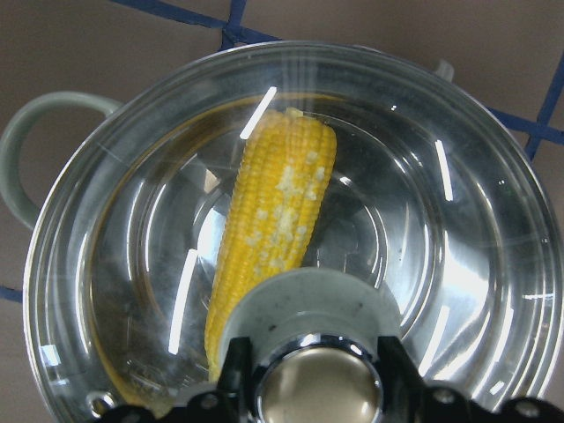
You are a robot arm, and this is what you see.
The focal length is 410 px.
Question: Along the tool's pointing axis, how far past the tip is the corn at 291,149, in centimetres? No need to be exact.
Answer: about 7 cm

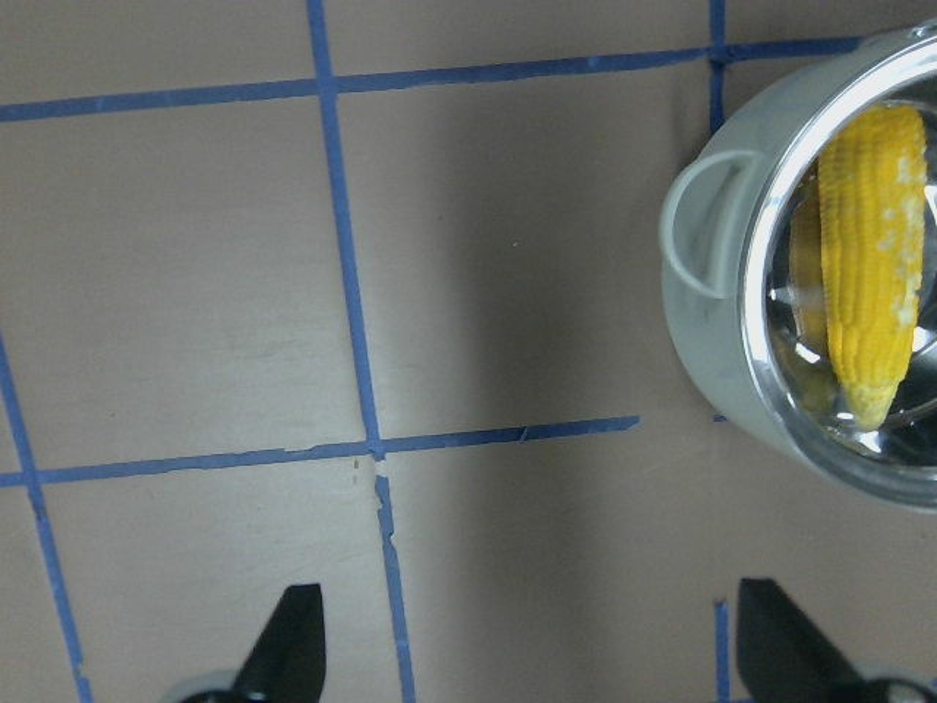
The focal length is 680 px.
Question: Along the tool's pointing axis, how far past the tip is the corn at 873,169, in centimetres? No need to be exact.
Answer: about 21 cm

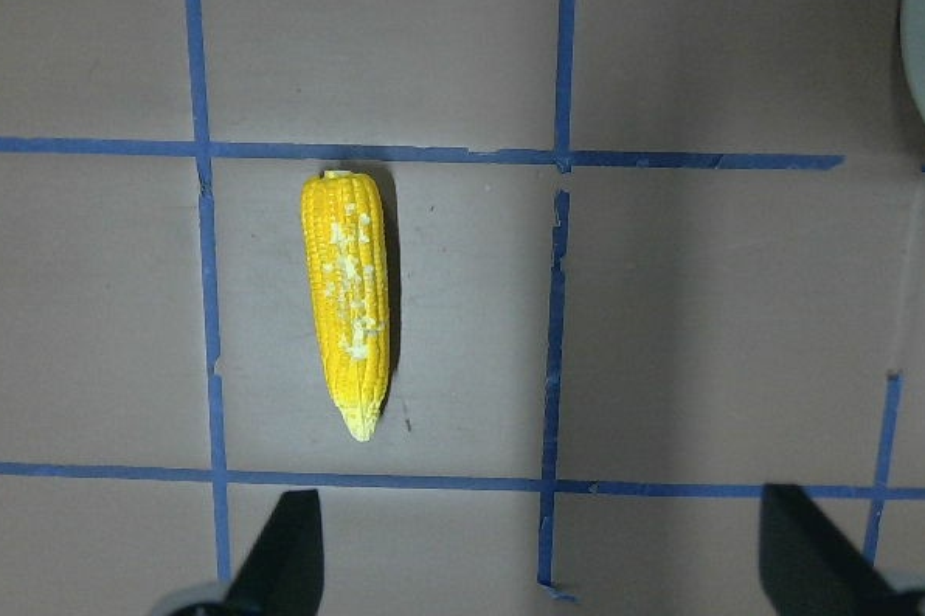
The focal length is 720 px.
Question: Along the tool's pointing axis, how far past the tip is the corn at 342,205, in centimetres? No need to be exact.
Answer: about 28 cm

